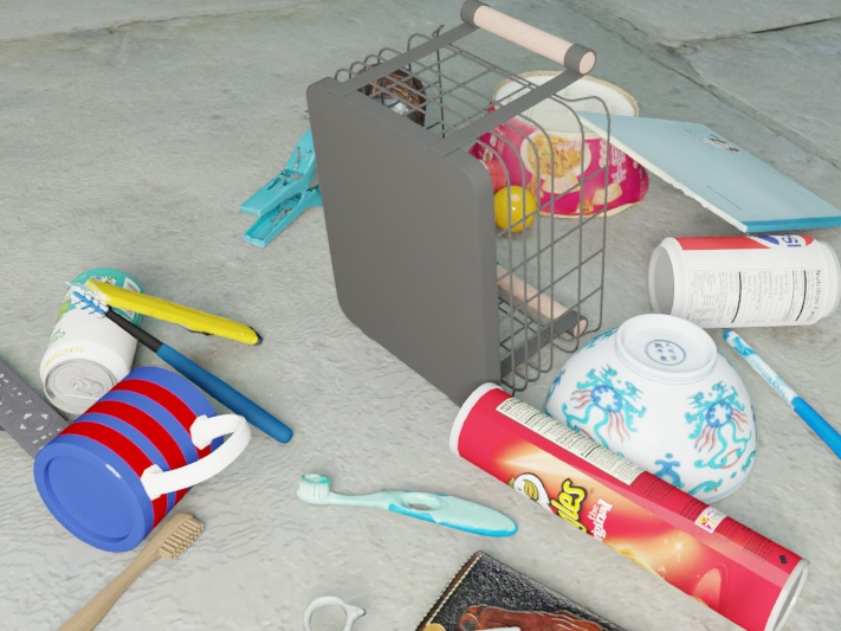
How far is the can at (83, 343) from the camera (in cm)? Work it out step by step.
Opposite edges: (122, 271), (69, 416)
Real size ≈ 10.3 cm
Size in the image = √((122 − 69)² + (416 − 271)²) = 154 px
Focal length ≈ 1090 px
Depth = focal length × real size ÷ size in the image = 1090 × 10.3 ÷ 154 = 72.9 cm
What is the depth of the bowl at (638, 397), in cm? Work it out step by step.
Opposite edges: (565, 362), (752, 467)
Real size ≈ 14.1 cm
Size in the image = √((752 − 565)² + (467 − 362)²) = 214 px
Depth = focal length × real size ÷ size in the image = 1090 × 14.1 ÷ 214 = 71.8 cm
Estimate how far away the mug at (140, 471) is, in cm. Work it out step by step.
Opposite edges: (60, 524), (204, 395)
Real size ≈ 10.9 cm
Size in the image = √((204 − 60)² + (524 − 395)²) = 193 px
Depth = focal length × real size ÷ size in the image = 1090 × 10.9 ÷ 193 = 61.6 cm
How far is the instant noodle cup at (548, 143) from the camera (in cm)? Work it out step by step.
Opposite edges: (470, 152), (625, 153)
Real size ≈ 14.6 cm
Size in the image = √((625 − 470)² + (153 − 152)²) = 155 px
Depth = focal length × real size ÷ size in the image = 1090 × 14.6 ÷ 155 = 102.7 cm
